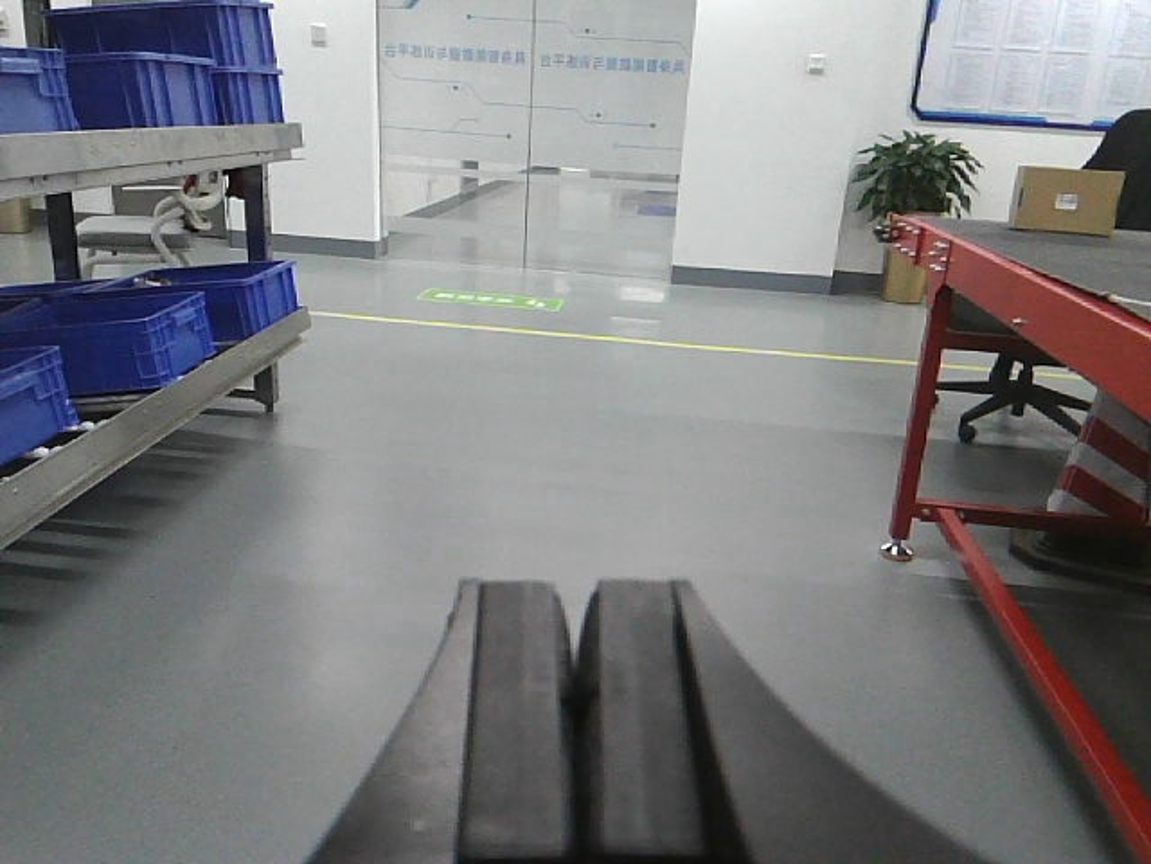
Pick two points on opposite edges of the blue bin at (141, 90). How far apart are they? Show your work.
Physical span ≈ 13.8 cm
Edge pixels: (140, 52), (142, 126)
Apparent span = √((142 − 140)² + (126 − 52)²) = 74 px
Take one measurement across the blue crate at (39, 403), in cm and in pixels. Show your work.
Physical span ≈ 18.2 cm
Edge pixels: (39, 346), (39, 443)
Apparent span = 443 − 346 = 97 px
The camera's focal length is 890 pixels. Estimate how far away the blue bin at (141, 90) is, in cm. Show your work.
Distance from the camera = focal length × physical span / apparent span = 890 × 13.8 / 74 = 166.0 cm
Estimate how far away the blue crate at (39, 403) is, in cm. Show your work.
Distance from the camera = focal length × physical span / apparent span = 890 × 18.2 / 97 = 167.0 cm
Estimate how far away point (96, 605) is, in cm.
175.2
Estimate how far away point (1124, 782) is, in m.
1.249
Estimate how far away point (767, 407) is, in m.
3.105
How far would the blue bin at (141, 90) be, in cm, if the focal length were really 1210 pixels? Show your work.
Distance from the camera = focal length × physical span / apparent span = 1210 × 13.8 / 74 = 225.6 cm
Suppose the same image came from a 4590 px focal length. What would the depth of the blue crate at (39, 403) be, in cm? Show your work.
Distance from the camera = focal length × physical span / apparent span = 4590 × 18.2 / 97 = 861.2 cm
